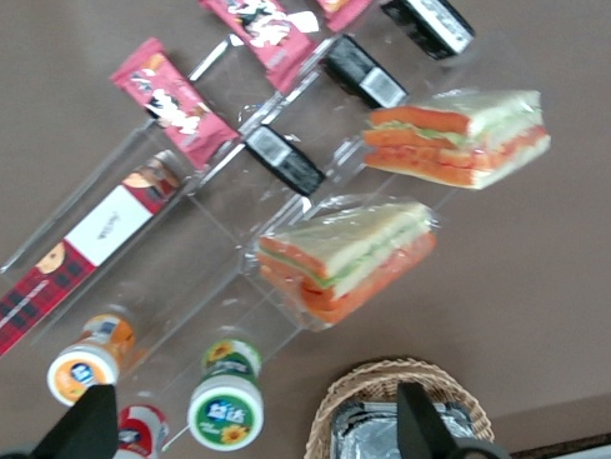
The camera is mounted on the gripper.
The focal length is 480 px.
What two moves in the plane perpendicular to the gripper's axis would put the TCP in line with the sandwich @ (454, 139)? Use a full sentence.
To line the gripper up with the sandwich @ (454, 139) in its own frame, it should move 0.112 metres to the right and 0.086 metres up.
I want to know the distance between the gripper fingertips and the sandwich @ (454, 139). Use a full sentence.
Measured at the fingertips, my distance to the sandwich @ (454, 139) is 0.214 metres.
